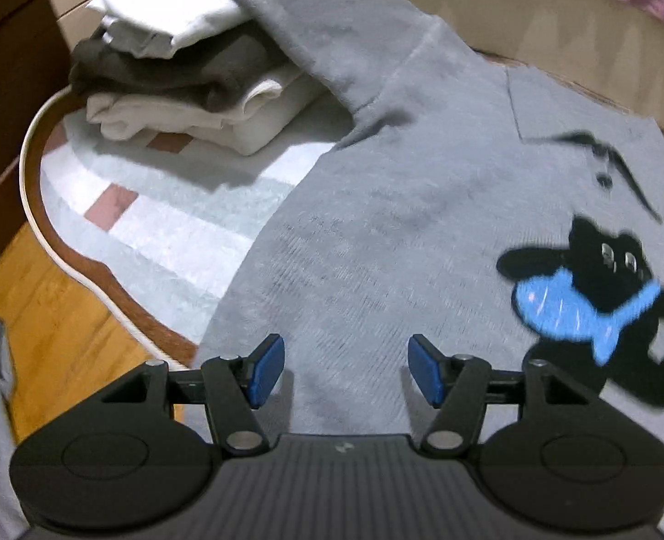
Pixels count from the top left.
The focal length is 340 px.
Would you say the striped mat @ x=164, y=198 or the grey polo shirt @ x=384, y=234 is farther from the camera? Format: JSON
Answer: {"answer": "striped mat"}
Along the viewing direction, how far away is pixel x=493, y=62, in m? Format: JSON
Answer: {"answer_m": 0.450}
From this vantage point, how far off is pixel x=248, y=486, in m? Format: JSON
Answer: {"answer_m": 0.049}
Find the distance between pixel x=271, y=29 and the camera. Answer in m. Format: JSON
Answer: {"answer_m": 0.218}
